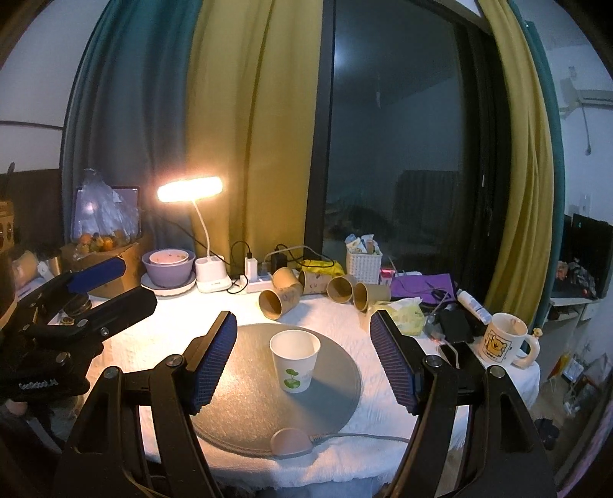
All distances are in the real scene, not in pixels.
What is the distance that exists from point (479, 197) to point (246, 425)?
1.197m

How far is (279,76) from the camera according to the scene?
517 millimetres

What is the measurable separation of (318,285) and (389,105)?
0.734 meters

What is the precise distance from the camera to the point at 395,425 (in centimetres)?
24.9

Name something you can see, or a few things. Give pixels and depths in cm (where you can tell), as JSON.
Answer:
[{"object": "mat", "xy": [245, 402], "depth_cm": 28.8}, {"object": "bear mug", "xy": [502, 339]}, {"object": "lit desk lamp", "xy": [192, 190], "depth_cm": 48.3}, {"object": "cable plug", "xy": [289, 441]}, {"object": "white basket", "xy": [364, 264], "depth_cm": 66.6}]

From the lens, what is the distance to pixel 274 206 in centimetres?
66.8

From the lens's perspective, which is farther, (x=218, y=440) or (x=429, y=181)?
(x=429, y=181)

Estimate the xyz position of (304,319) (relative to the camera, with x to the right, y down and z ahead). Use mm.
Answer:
(2, 157, 533)

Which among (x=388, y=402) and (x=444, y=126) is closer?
(x=388, y=402)

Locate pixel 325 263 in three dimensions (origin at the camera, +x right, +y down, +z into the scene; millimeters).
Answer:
(67, 37, 731)

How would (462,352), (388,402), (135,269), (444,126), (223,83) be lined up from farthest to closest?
(444,126)
(135,269)
(223,83)
(462,352)
(388,402)

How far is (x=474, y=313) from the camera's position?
44.7 centimetres

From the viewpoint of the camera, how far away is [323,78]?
0.623m

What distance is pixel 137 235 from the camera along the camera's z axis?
0.592m

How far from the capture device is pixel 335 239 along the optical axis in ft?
2.811

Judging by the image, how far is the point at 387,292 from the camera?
577 mm

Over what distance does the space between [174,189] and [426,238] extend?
1.014 metres

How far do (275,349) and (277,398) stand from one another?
0.262 feet
